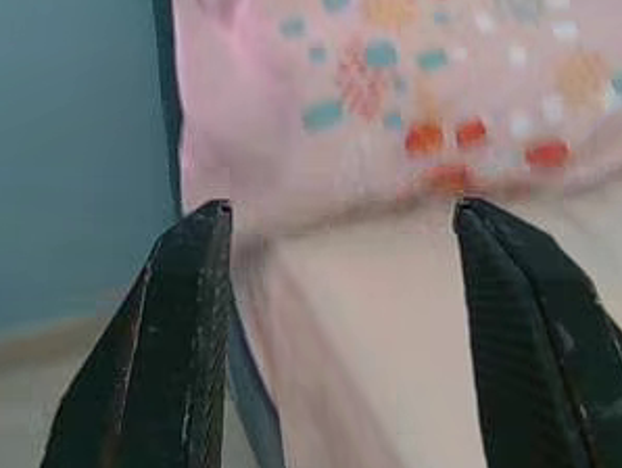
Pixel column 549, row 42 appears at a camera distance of 74.5 centimetres.
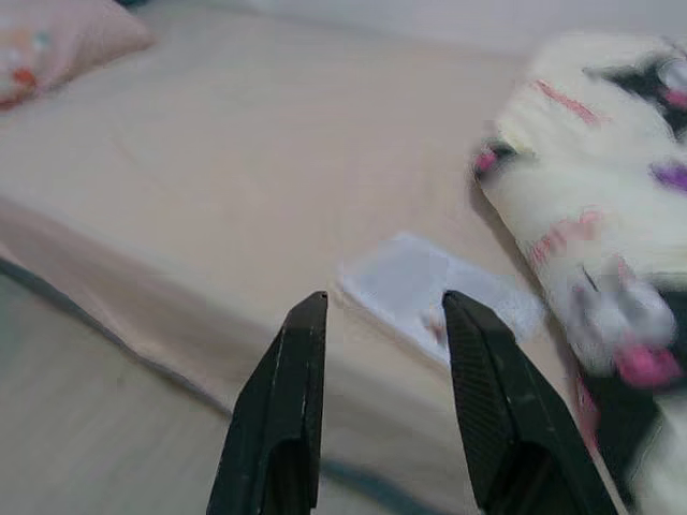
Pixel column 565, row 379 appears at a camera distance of 41.6 centimetres.
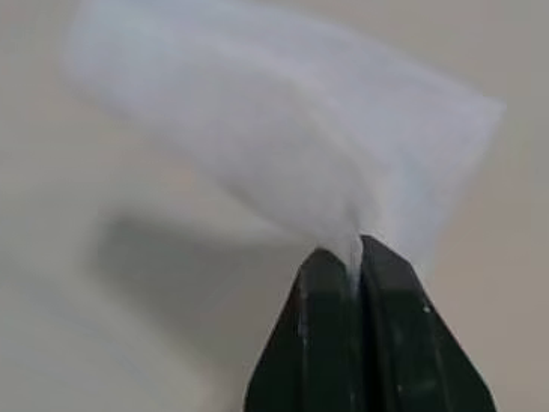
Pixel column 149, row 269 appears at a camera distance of 19.9 centimetres.
